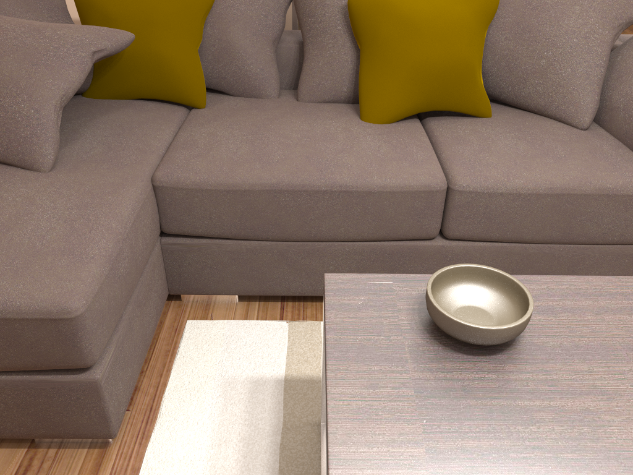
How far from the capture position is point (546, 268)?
200 centimetres

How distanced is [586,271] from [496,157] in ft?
1.78

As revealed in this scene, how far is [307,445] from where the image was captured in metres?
1.57

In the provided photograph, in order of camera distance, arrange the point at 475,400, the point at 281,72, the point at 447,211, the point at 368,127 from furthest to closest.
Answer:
the point at 281,72
the point at 368,127
the point at 447,211
the point at 475,400

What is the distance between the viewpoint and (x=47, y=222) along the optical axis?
151 cm

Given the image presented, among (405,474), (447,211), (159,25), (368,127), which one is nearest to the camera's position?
(405,474)

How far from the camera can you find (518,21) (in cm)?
220

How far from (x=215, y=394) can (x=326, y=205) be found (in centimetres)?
71

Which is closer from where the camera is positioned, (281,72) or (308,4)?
(308,4)

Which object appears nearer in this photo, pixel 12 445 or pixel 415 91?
pixel 12 445

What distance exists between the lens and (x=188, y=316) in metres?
2.05

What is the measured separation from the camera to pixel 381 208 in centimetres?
186

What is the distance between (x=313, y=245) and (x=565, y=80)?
1173mm

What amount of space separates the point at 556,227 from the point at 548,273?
21 cm

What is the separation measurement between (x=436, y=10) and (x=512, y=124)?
1.75ft

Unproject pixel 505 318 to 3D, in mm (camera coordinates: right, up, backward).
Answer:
(409, -175, -1188)

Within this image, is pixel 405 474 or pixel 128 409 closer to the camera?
pixel 405 474

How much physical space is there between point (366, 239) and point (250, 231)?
406mm

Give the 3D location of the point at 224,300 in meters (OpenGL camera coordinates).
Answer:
(-0.36, -0.24, -2.12)

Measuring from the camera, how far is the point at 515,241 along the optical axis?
1.94 m

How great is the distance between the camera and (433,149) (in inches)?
82.2

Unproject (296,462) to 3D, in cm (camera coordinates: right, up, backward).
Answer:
(-6, -63, -153)

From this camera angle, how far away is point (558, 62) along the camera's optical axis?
2117mm
